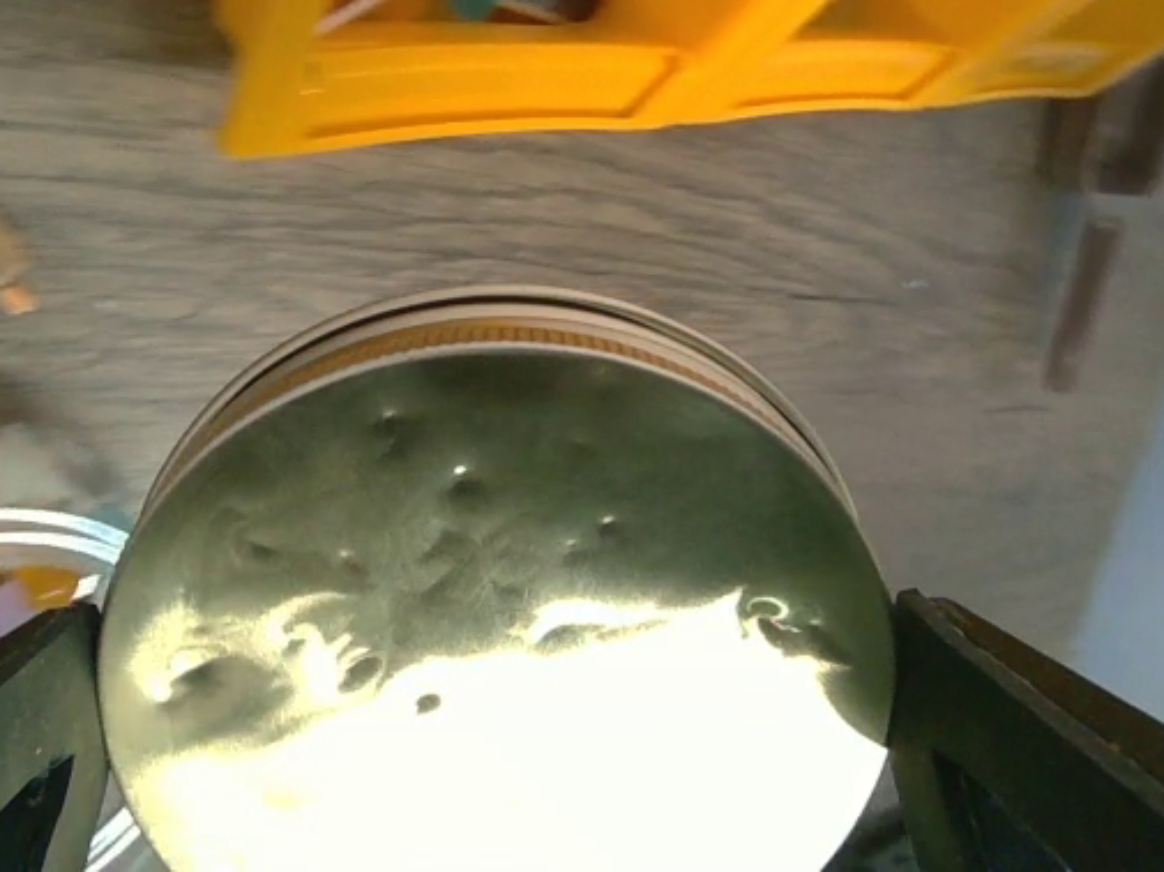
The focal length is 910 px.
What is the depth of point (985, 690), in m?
0.072
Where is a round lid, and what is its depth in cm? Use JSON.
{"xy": [496, 600], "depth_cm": 8.5}
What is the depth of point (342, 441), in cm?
8.1
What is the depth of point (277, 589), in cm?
8.4
